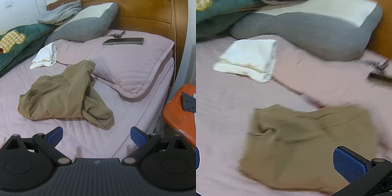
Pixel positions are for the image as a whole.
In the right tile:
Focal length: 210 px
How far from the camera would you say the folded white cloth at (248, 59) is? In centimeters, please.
59.2 centimeters, roughly.
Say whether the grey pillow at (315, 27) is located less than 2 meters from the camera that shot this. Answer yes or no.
yes
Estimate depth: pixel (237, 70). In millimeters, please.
Roughly 583 millimeters.
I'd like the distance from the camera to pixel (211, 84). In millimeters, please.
Roughly 510 millimeters.
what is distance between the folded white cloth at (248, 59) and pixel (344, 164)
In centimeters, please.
Straight line: 52.2 centimeters.
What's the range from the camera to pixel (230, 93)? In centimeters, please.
49.0 centimeters.
